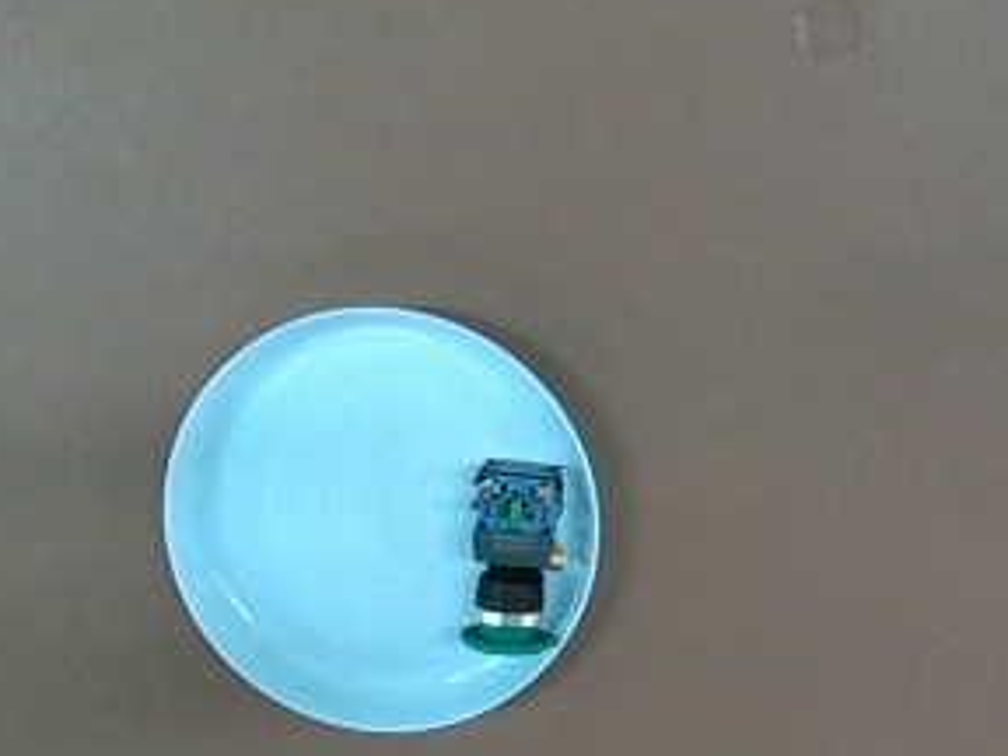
From the image, the width of the light blue plate is estimated at 7.1 inches.
By my estimate, the light blue plate is 22.7 inches from the camera.
